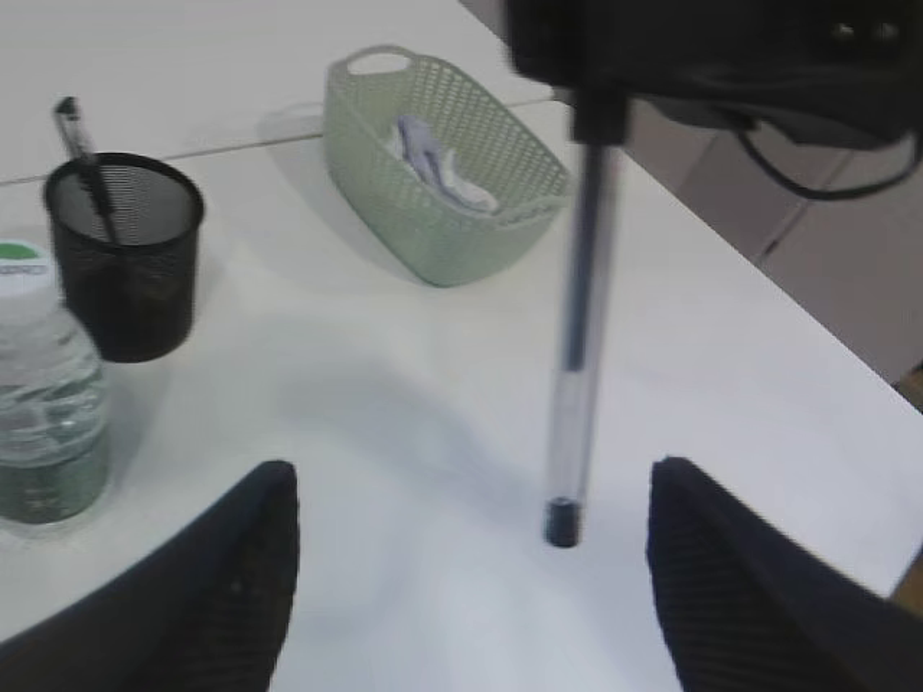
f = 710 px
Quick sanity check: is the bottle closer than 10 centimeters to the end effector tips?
No
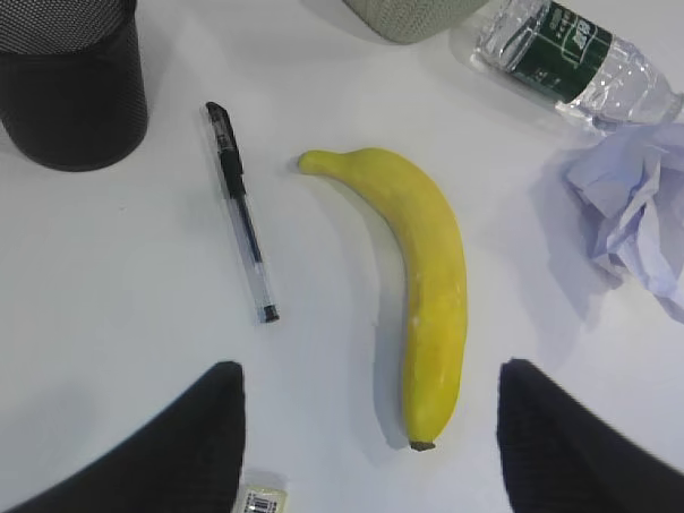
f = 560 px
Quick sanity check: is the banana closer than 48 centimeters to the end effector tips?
Yes
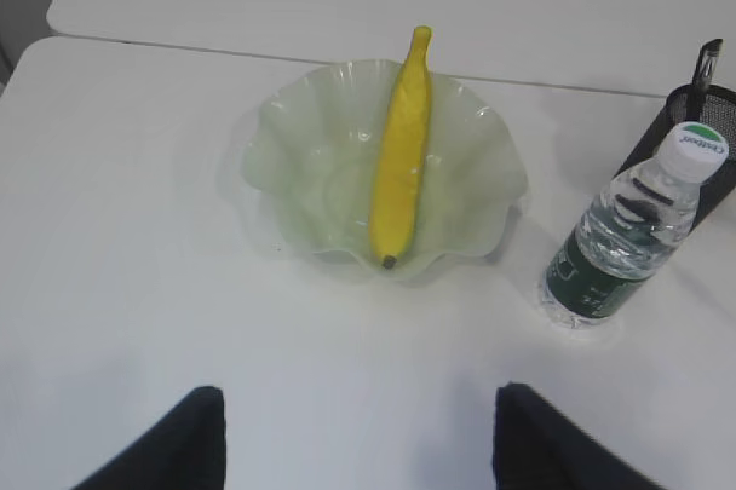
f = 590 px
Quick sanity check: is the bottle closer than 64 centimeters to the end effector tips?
Yes
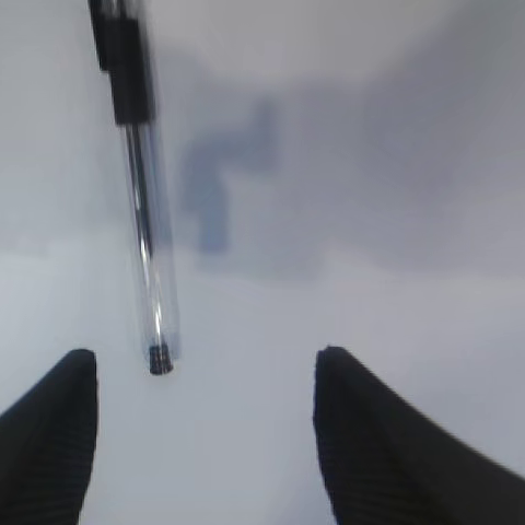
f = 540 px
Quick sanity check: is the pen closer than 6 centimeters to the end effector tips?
No
